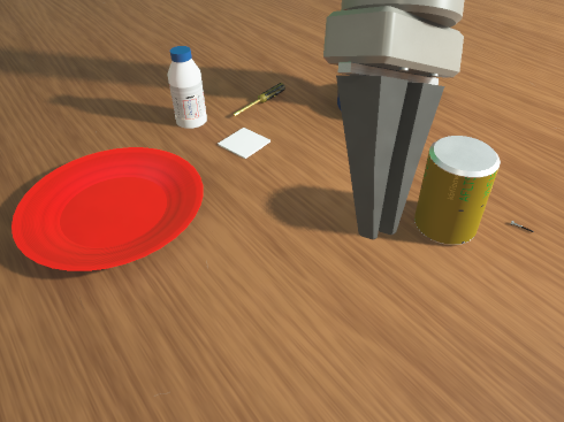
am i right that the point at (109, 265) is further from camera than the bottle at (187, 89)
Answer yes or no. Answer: No.
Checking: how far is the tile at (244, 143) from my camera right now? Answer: 707 millimeters.
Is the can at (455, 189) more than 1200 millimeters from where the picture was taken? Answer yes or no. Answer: No.
